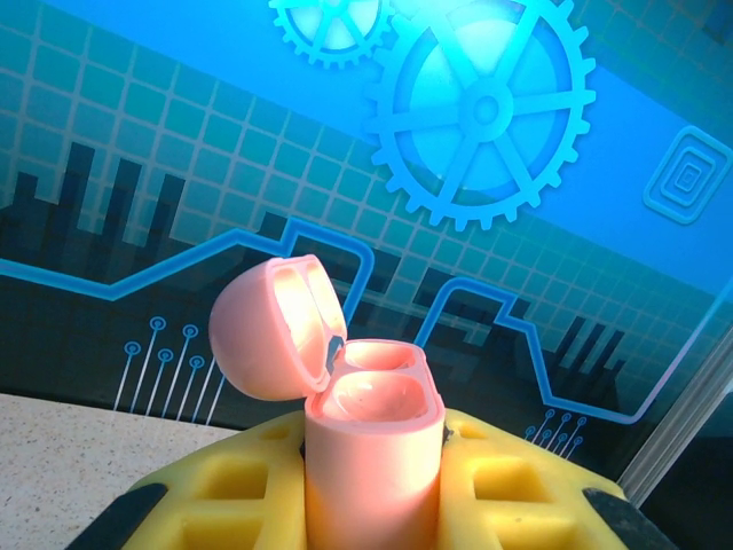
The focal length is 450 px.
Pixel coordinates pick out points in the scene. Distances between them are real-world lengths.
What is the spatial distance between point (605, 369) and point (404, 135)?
20.31 inches

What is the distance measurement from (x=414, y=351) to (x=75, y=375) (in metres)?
0.552

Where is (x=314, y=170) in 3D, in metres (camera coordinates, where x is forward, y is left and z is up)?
(0.494, 0.058, 0.115)

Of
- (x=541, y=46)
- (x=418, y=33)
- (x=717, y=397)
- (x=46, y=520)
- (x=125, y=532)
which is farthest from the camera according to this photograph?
(x=717, y=397)

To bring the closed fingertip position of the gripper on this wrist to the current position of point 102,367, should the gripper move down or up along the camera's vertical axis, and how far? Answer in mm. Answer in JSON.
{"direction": "down", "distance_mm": 74}

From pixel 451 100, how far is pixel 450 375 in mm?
375

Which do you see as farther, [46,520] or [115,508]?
[46,520]

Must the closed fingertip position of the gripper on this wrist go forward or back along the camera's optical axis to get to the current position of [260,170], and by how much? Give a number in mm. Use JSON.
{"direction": "forward", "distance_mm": 387}

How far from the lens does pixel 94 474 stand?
44.7 centimetres

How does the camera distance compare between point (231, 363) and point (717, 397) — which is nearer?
point (231, 363)

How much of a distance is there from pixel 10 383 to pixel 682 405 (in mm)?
1011

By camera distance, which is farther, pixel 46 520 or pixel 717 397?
pixel 717 397

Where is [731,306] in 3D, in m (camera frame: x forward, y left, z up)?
(0.734, -0.607, -0.053)

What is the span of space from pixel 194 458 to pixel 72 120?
464 mm

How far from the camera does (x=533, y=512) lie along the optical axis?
0.061 m

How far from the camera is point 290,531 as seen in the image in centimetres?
6.0

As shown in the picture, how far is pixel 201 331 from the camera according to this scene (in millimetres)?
530

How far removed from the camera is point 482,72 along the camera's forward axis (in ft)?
1.634

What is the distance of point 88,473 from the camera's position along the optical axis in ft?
1.462

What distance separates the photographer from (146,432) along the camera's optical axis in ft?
1.712

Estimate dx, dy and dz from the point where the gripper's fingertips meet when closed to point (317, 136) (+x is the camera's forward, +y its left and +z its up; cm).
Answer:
(38.9, 5.4, 18.3)

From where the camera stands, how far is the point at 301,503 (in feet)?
0.222

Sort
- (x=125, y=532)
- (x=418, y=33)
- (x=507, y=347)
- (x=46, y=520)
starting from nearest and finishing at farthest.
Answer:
1. (x=125, y=532)
2. (x=46, y=520)
3. (x=418, y=33)
4. (x=507, y=347)

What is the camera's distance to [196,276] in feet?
1.657

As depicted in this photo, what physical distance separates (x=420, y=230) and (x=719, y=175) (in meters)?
0.451

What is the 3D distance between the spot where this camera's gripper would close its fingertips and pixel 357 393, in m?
0.019

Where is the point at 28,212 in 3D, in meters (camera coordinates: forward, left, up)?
(0.439, 0.337, 0.062)
